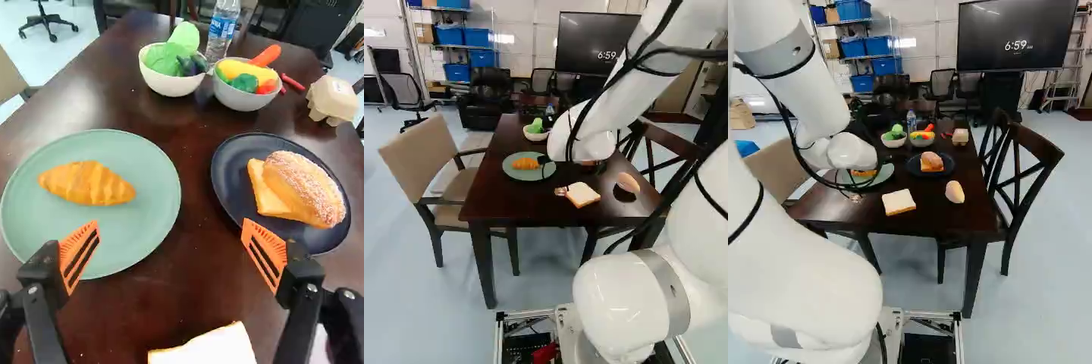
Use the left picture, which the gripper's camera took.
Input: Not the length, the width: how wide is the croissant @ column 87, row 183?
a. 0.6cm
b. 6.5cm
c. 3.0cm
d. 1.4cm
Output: b
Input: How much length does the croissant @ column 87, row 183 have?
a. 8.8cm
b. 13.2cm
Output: b
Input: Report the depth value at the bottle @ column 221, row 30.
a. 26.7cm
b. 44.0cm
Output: b
